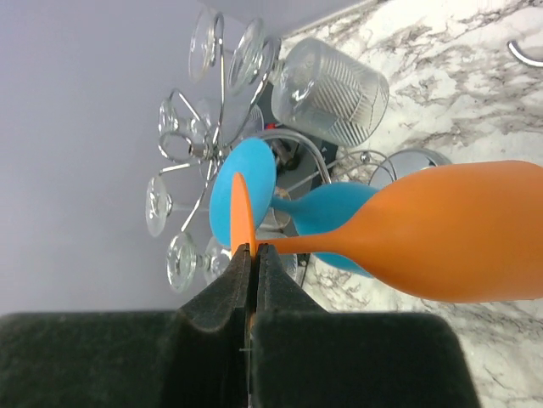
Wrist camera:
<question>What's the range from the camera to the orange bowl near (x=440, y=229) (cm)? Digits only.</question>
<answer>15.9</answer>
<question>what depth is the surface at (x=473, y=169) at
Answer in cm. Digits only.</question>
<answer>17.8</answer>
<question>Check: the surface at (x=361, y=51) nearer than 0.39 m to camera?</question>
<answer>no</answer>
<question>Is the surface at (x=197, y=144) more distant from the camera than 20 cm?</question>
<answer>yes</answer>
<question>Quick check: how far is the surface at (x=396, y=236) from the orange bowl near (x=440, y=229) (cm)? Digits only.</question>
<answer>2.0</answer>
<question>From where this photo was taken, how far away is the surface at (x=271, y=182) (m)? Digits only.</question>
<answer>0.198</answer>
